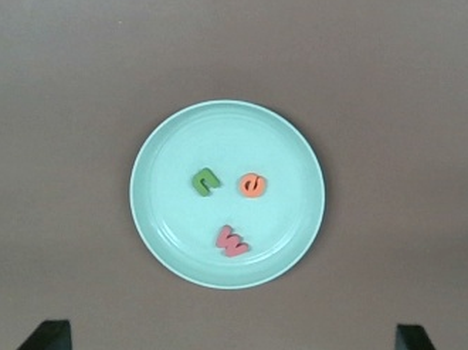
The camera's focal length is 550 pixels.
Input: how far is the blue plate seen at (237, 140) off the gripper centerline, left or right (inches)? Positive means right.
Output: -1
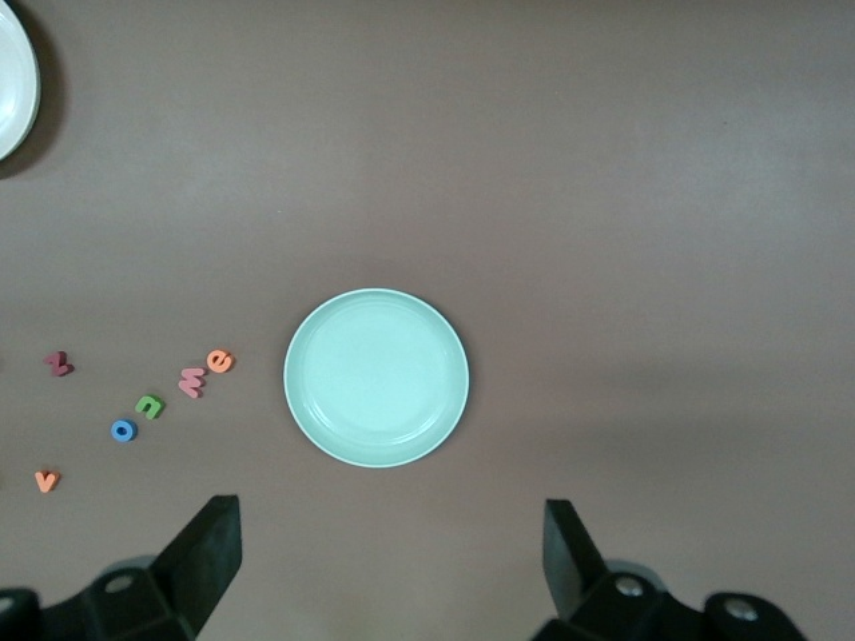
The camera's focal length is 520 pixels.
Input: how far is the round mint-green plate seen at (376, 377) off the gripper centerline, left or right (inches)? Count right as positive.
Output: -2
